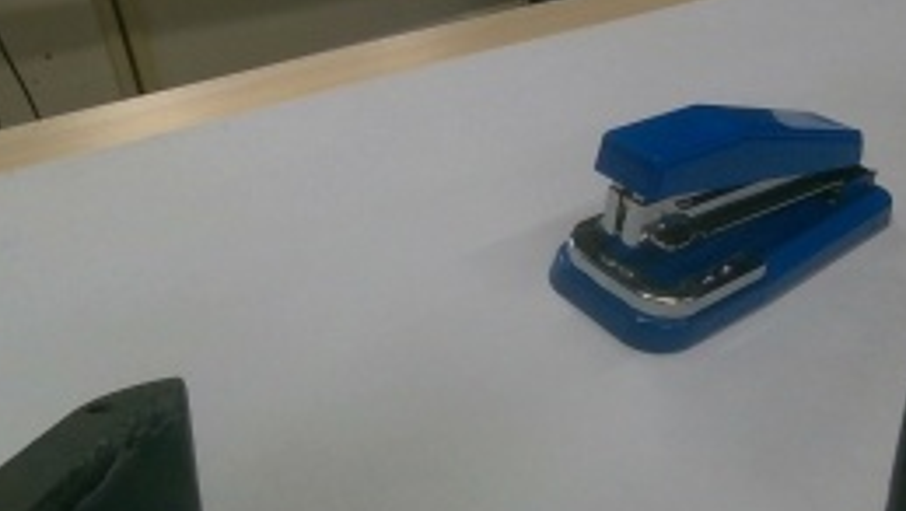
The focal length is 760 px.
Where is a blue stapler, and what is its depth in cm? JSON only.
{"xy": [746, 197], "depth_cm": 25.2}
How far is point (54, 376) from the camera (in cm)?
22.7
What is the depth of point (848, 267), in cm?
26.7
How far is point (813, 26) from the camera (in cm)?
44.0
